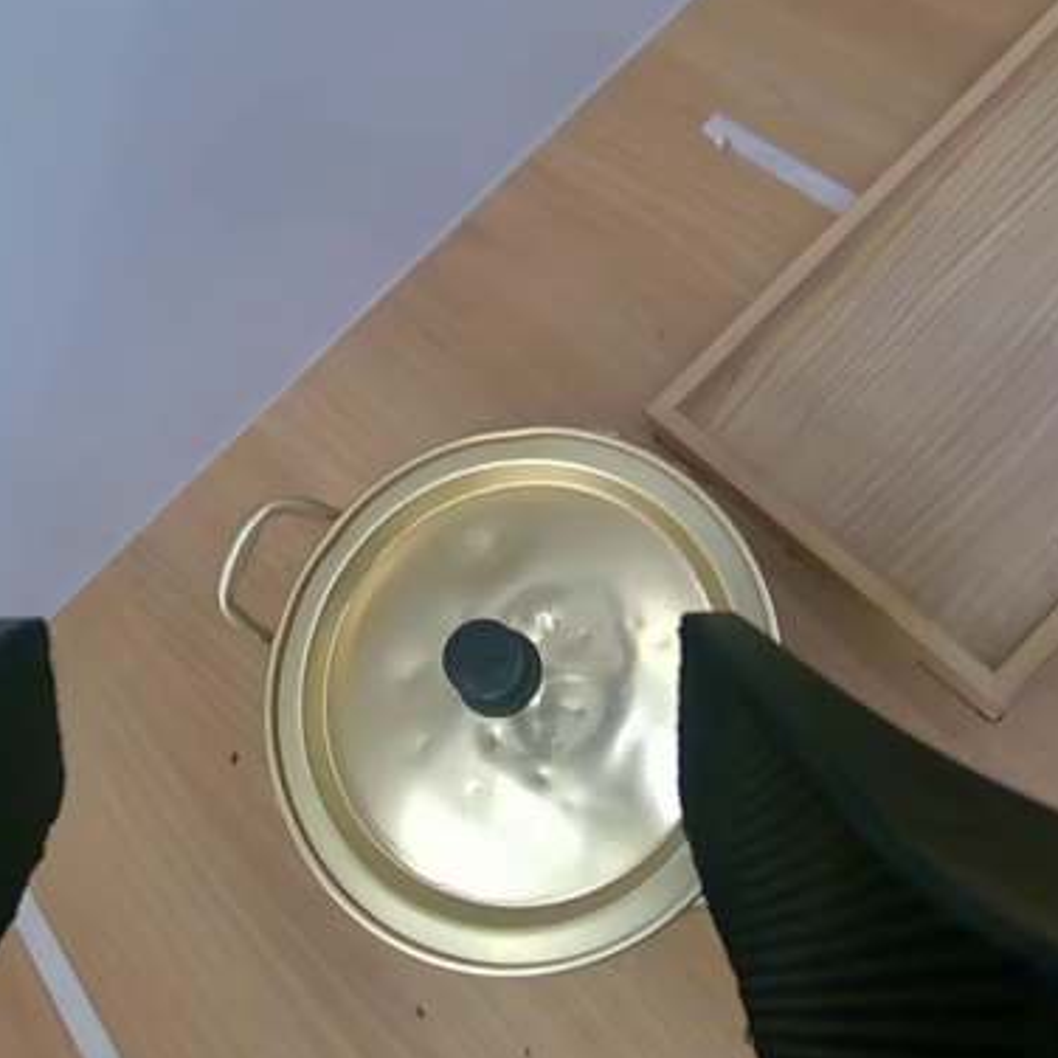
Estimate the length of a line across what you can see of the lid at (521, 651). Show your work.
Actual span ≈ 16.9 cm
Edge pixels: (429, 959), (587, 433)
Apparent span = √((587 - 429)² + (959 - 433)²) = 549 px
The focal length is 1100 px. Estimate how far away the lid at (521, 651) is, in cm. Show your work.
Depth = focal length × actual span / apparent span = 1100 × 16.9 / 549 = 33.9 cm
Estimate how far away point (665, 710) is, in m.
0.326
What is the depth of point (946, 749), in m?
0.364
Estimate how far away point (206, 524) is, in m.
0.495
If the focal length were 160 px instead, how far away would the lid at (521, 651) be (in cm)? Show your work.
Depth = focal length × actual span / apparent span = 160 × 16.9 / 549 = 4.9 cm
